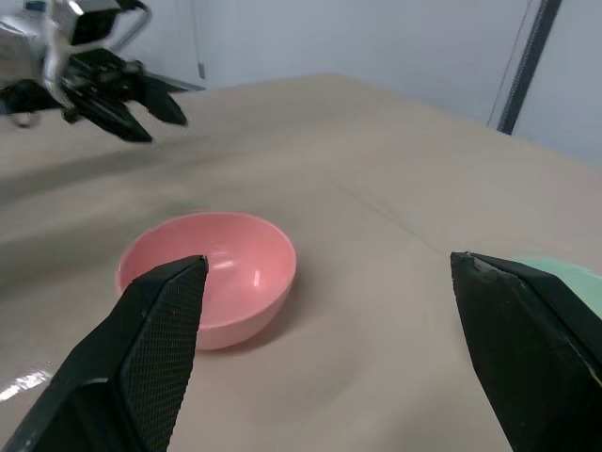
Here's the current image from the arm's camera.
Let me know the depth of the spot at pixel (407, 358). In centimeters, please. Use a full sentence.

The estimated depth of the spot at pixel (407, 358) from the camera is 27 centimeters.

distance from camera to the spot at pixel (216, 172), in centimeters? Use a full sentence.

The distance between the lens and the spot at pixel (216, 172) is 49 centimeters.

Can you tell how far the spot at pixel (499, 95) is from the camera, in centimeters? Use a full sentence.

In this image, the depth of the spot at pixel (499, 95) is roughly 83 centimeters.

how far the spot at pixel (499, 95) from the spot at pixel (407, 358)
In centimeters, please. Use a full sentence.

From the spot at pixel (499, 95) to the spot at pixel (407, 358) it is 78 centimeters.

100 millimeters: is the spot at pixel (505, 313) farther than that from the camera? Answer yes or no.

no

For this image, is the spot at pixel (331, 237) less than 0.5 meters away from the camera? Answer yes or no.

yes

